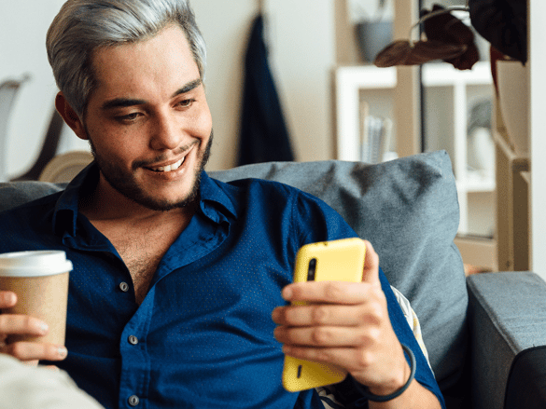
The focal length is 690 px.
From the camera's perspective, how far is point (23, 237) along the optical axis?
1.18m

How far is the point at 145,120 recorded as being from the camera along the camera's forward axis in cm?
116

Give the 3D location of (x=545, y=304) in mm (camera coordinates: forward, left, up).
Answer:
(1262, -489, -180)

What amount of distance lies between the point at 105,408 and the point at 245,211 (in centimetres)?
41

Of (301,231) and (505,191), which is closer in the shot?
(301,231)

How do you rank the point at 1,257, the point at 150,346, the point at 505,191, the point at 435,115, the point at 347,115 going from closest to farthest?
the point at 1,257
the point at 150,346
the point at 505,191
the point at 435,115
the point at 347,115

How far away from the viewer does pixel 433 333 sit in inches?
52.2

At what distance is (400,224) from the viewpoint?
1.34 m

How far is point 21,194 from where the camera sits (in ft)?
4.49

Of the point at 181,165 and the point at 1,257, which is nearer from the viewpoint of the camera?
the point at 1,257

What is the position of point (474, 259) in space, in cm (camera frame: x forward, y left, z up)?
(320, -92, -25)

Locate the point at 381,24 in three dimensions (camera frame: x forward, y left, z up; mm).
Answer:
(4020, -626, 1044)

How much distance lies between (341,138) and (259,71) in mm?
808

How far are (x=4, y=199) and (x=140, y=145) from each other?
0.37m

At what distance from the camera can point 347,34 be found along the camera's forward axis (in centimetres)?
426

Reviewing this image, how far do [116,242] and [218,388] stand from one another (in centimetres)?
32

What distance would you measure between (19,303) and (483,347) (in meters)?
0.83

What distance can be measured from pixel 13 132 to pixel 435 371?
457 centimetres

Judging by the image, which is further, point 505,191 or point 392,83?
point 392,83

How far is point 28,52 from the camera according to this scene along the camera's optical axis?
5133mm

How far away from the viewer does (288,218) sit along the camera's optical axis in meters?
1.21

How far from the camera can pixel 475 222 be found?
11.4 ft

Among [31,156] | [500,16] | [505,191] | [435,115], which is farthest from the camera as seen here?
[31,156]
